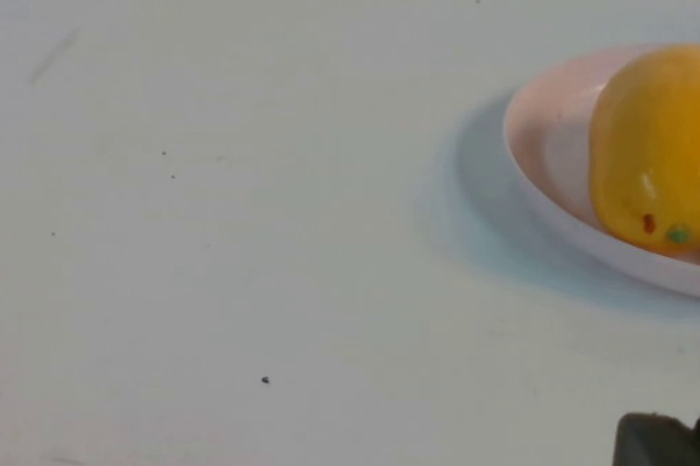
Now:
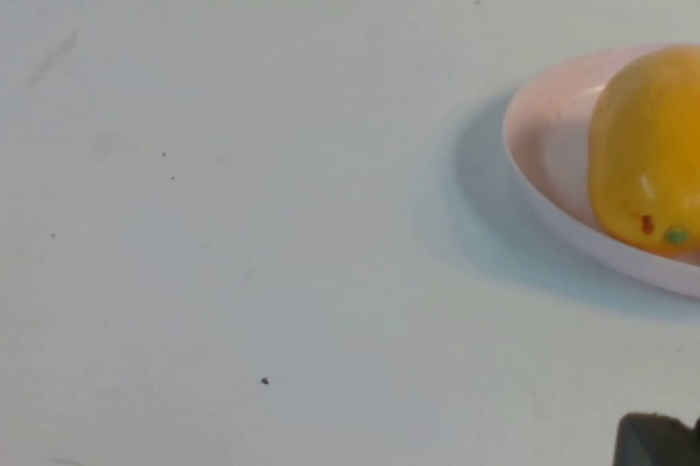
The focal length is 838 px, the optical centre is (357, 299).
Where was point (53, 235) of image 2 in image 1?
[53, 235]
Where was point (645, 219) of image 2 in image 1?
[646, 218]
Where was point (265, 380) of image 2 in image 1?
[265, 379]
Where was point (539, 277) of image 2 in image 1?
[540, 276]
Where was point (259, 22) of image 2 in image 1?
[259, 23]
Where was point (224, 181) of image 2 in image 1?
[224, 181]
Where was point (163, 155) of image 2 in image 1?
[163, 155]
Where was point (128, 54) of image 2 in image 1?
[128, 55]
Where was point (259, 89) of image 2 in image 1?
[259, 89]
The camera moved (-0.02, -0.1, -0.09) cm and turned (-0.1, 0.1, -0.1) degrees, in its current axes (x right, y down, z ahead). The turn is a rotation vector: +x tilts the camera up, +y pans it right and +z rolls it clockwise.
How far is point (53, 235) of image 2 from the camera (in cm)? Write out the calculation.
Same point in image 1: (53, 235)
Lens distortion: small
Corrected for the turn = (53, 235) rotated by (0.1, -0.1, 0.1) degrees = (51, 233)
Disparity in x = 51 - 53 = -2 px, too small to triangulate
Estimated depth ≈ 34.8 cm
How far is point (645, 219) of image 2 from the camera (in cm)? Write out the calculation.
Same point in image 1: (646, 218)
Lens distortion: small
Corrected for the turn = (646, 218) rotated by (0.1, -0.1, 0.1) degrees = (645, 217)
Disparity in y = 217 - 219 = -2 px, too small to triangulate
Estimated depth ≈ 29.7 cm
